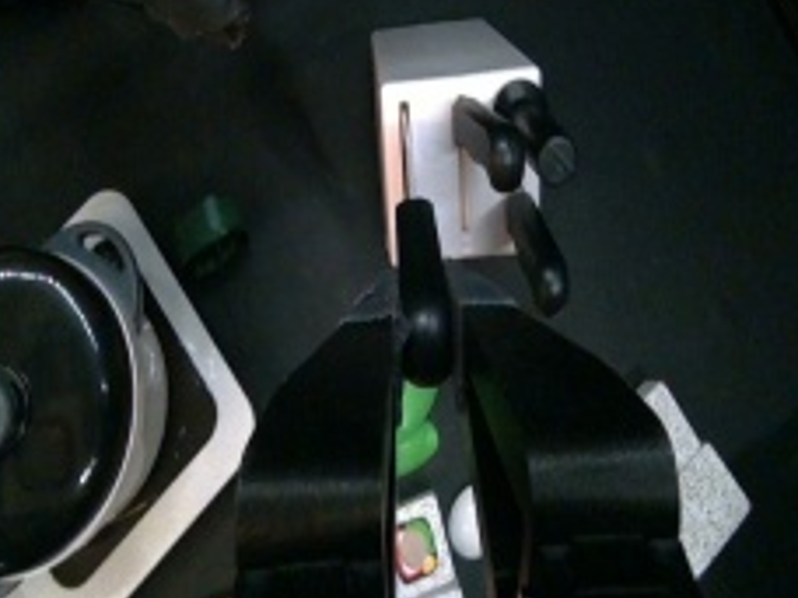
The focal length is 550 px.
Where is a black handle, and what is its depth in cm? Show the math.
Position in the image: (421, 309)
Endpoints: (402, 294), (451, 292)
Size in the image = √((451 - 402)² + (294 - 292)²) = 49 px
Physical size ≈ 1.1 cm
Distance = focal length · physical size / size in the image = 550 · 1.1 / 49 = 12.3 cm
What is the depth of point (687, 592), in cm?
6.7
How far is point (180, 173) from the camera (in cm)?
37.1
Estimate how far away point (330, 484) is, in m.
0.07
